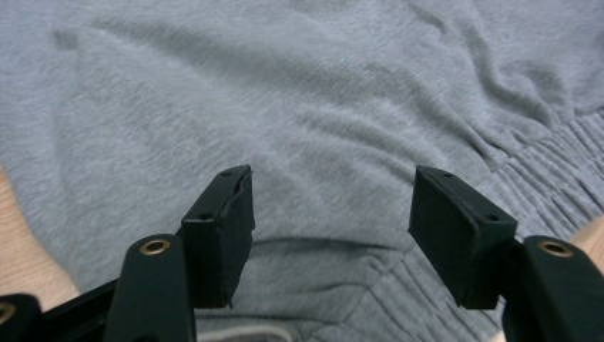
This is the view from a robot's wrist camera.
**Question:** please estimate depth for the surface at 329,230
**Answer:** Approximately 12.3 cm.

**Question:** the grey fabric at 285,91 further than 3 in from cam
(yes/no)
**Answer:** Yes.

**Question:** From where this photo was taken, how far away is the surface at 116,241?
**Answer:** Estimated at 11.1 cm.

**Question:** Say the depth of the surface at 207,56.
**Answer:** Maybe 18.6 cm.

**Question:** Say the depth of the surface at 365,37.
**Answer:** Somewhere near 21.1 cm.

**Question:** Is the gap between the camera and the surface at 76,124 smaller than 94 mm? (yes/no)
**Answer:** No.

